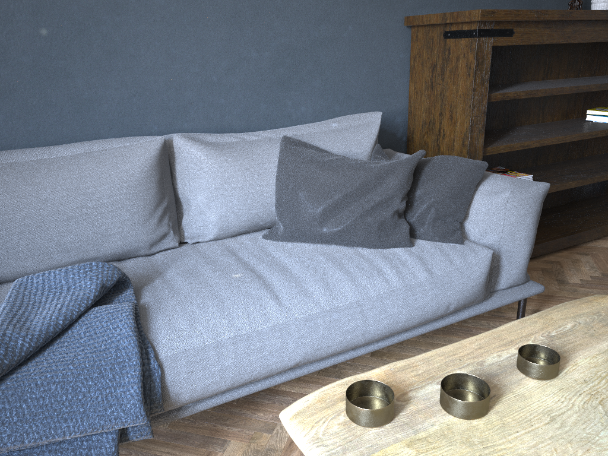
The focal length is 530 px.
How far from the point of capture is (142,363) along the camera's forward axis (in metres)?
1.23

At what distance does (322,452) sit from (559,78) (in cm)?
286

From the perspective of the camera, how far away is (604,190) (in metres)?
3.43

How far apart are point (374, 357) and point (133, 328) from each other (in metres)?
0.94

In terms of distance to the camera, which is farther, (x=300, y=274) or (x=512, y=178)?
(x=512, y=178)

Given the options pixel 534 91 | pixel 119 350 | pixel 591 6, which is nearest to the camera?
pixel 119 350

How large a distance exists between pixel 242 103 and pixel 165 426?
125 centimetres

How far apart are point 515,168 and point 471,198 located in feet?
4.20

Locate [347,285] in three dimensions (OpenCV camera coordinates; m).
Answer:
(0.13, 0.15, 1.55)

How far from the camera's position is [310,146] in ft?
6.25

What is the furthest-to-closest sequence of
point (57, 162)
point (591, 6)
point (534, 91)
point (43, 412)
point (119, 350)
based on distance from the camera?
point (591, 6) → point (534, 91) → point (57, 162) → point (119, 350) → point (43, 412)

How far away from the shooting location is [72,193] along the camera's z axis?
1.56 m

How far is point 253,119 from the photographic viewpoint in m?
2.17

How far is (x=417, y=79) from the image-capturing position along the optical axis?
7.93 feet

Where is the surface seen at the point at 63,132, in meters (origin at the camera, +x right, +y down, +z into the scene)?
(-0.84, -0.37, 1.85)

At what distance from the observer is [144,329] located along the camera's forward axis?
131 cm

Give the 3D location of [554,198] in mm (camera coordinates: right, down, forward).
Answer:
(1528, -230, 3206)

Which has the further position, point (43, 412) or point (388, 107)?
point (388, 107)

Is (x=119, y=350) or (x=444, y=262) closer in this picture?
(x=119, y=350)

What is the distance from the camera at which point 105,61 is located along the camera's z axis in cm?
185

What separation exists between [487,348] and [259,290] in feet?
2.37

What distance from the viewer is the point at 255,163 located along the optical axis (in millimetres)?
1817

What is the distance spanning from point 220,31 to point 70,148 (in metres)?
0.75
